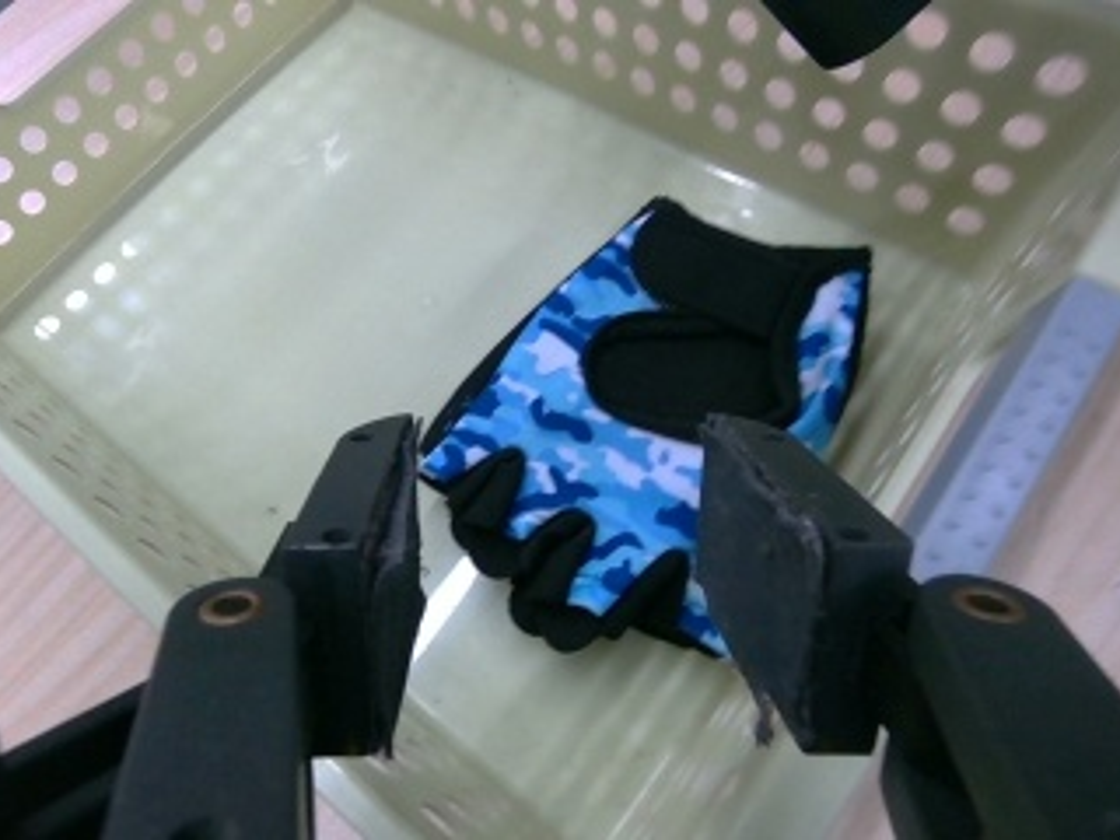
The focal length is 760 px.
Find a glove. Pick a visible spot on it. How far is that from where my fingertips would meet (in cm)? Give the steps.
Where the fingertips would meet: pixel (565, 470), depth ≈ 11.4 cm
Glove: pixel (705, 323), depth ≈ 20.3 cm
Ahead = object depth - fingertip depth = 20.3 - 11.4 = 8.9 cm
Right of the fingertips ≈ 4.5 cm
Down from the fingertips ≈ -3.3 cm
Straight-line distance = √(ahead² + right² + down²) = √(8.9² + 4.5² + (-3.3)²) = 10.5 cm
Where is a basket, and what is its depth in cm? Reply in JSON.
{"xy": [183, 260], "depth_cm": 26.8}
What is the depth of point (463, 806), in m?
0.15
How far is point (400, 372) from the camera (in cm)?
23.7
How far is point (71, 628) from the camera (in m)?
0.22
